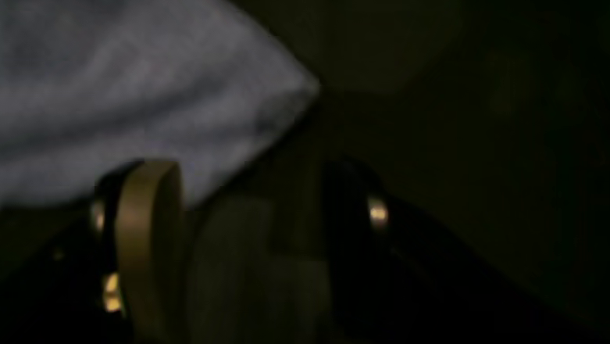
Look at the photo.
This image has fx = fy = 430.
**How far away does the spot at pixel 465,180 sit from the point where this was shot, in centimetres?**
Estimated at 17.5 cm.

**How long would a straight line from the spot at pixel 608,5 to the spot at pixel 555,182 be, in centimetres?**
6.5 cm

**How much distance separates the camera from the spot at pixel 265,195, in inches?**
That's 7.2 in.

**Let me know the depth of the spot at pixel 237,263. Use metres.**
The depth is 0.183 m.

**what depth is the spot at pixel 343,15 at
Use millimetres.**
Its depth is about 180 mm.

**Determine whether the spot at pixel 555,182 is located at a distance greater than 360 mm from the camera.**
no

